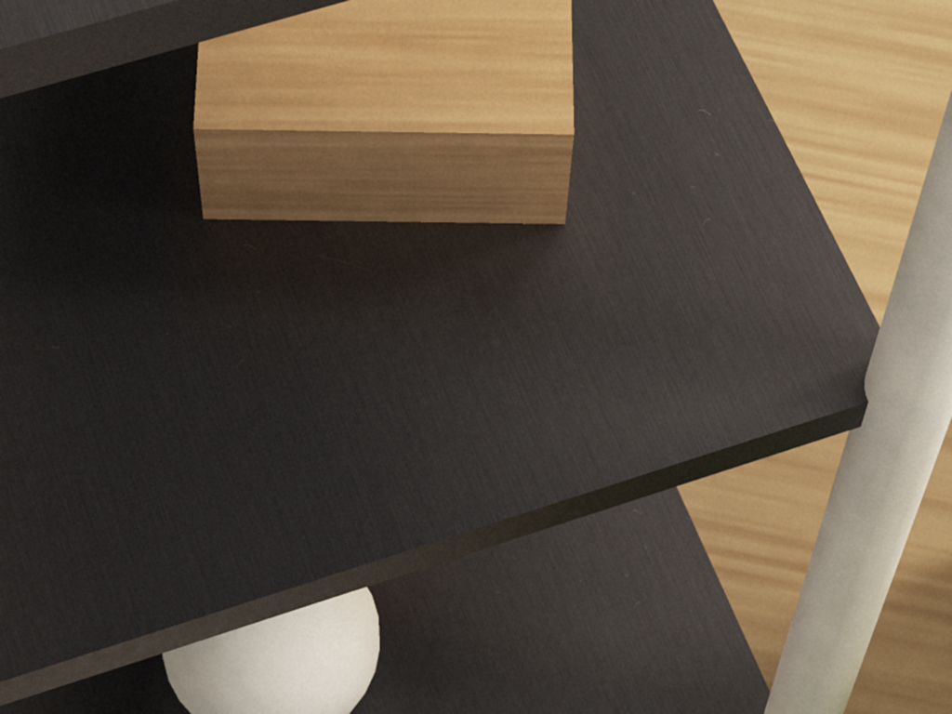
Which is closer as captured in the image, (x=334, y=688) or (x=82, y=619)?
(x=82, y=619)

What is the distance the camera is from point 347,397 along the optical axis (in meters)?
0.576

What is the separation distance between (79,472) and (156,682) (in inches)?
7.90

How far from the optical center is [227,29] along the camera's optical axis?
0.391m

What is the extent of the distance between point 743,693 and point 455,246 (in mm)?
215

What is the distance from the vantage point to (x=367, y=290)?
589 millimetres

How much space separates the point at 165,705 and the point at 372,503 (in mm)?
209

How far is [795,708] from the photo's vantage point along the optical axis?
710 millimetres

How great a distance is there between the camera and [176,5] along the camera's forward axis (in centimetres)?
38.2

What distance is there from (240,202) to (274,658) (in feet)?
0.514

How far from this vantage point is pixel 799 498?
0.801 metres

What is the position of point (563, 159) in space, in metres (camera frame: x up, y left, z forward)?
(0.041, -0.018, 0.577)

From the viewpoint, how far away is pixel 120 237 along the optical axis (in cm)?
59.4

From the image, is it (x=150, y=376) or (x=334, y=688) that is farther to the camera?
(x=334, y=688)

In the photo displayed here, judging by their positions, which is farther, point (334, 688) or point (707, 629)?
point (707, 629)

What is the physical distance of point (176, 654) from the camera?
71.5cm

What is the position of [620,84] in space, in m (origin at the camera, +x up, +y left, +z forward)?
(0.061, -0.032, 0.617)
